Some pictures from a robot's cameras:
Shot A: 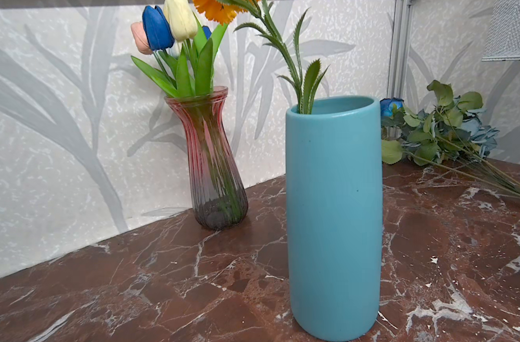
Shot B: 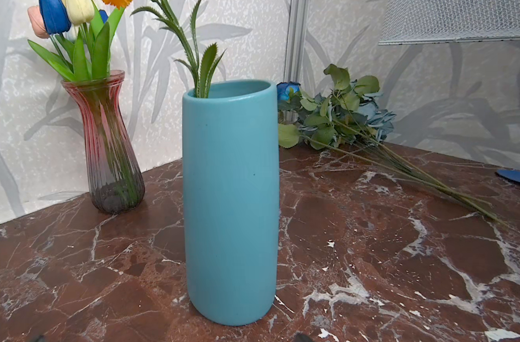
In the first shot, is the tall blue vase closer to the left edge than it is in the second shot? no
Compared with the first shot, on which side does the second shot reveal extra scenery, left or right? right
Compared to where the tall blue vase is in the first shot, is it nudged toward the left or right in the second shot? left
